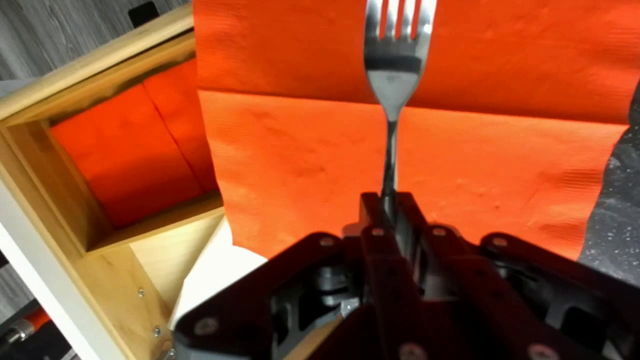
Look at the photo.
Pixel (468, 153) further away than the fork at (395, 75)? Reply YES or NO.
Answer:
YES
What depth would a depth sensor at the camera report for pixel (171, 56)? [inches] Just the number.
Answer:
13.2
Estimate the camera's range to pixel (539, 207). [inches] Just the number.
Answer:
8.7
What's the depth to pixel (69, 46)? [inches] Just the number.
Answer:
43.2
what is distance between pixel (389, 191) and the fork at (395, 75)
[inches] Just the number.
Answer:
2.0
